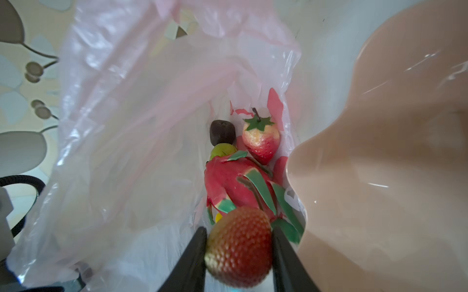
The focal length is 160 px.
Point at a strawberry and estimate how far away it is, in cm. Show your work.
Pixel: (260, 134)
Endpoints: (249, 151), (270, 121)
Size in pixels = √((270 − 249)² + (151 − 121)²) = 37 px
Actual size ≈ 5.2 cm
Depth = focal length × actual size ÷ size in pixels = 160 × 5.2 ÷ 37 = 22.5 cm
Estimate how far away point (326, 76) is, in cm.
17.9
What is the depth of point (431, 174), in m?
0.104
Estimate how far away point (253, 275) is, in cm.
7.3
